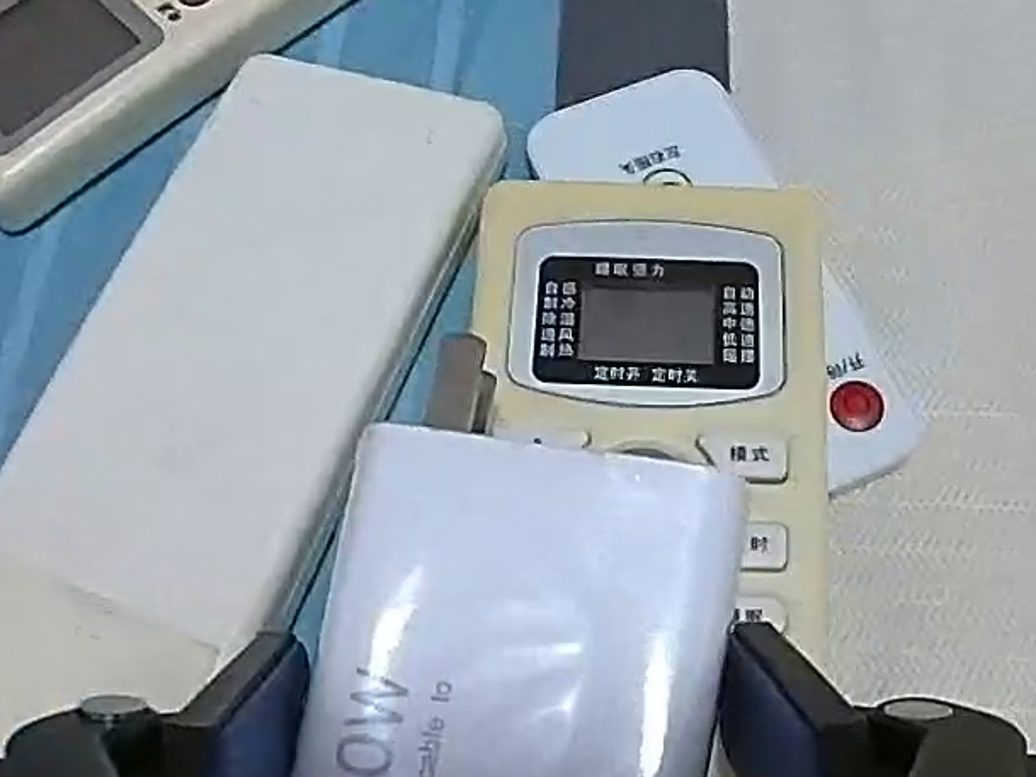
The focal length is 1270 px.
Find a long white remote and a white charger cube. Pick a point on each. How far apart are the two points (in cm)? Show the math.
Long white remote: at (153, 517), depth ≈ 18.5 cm
White charger cube: at (523, 640), depth ≈ 12.6 cm
Difference in the image plane ≈ 5.5 cm
Depth difference = 18.5 − 12.6 = 5.9 cm
Straight-line distance = √(difference in the image plane² + depth difference²) = √(5.5² + 5.9²) = 8.1 cm
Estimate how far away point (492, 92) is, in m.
0.244
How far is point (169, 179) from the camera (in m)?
0.218
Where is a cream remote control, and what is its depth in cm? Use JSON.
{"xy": [68, 65], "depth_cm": 23.3}
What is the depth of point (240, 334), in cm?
20.0
